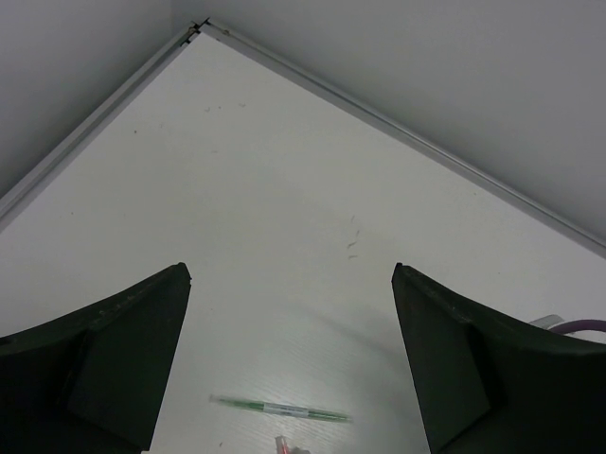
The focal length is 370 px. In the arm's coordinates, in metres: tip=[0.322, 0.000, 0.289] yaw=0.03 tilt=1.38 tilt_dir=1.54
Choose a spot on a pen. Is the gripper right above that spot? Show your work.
Pen: pixel (275, 409)
Where the gripper would land: (214, 368)
Error right in the picture ≈ 0.066 m
Error up in the picture ≈ -0.037 m
Picture right, in the arm's axes = (cos(yaw), sin(yaw)) = (cos(0.03), sin(0.03)) = (1.000, 0.030)
Picture up, in the arm's axes = (-sin(yaw), cos(yaw)) = (-0.030, 1.000)
Move = error right × picture right + error up × picture up = 0.066 × (1.000, 0.030) + (-0.037) × (-0.030, 1.000) = (0.067, -0.035) m
Goal = tip + move = (0.322, 0.000) + (0.067, -0.035) = (0.389, -0.035) m
Distance to move = √(0.067² + (-0.035)²) = 0.076 m
Lined up (within 0.02 m)? 0.076 ≥ 0.02, so no
